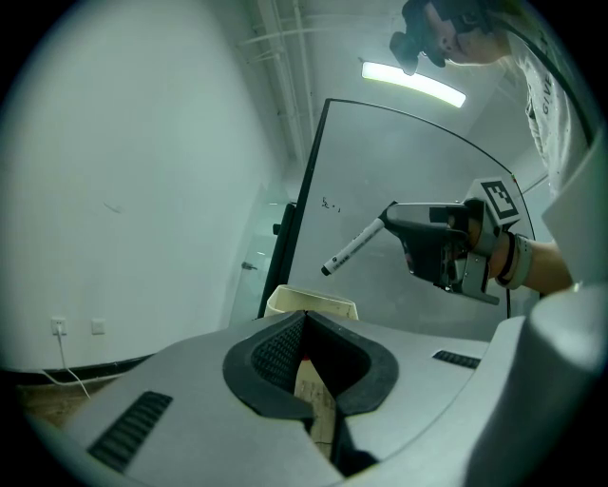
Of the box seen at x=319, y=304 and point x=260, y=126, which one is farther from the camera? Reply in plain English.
Of the pair point x=260, y=126 and the box seen at x=319, y=304, the one farther out is point x=260, y=126.
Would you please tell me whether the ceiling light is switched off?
No, the ceiling light is on.
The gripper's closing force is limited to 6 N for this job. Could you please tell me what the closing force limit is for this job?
The closing force limit is 6 N.
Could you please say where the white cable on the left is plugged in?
Into the wall outlet
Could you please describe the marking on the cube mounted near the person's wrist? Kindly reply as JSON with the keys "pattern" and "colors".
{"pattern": "square fiducial-style code", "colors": ["black", "white"]}
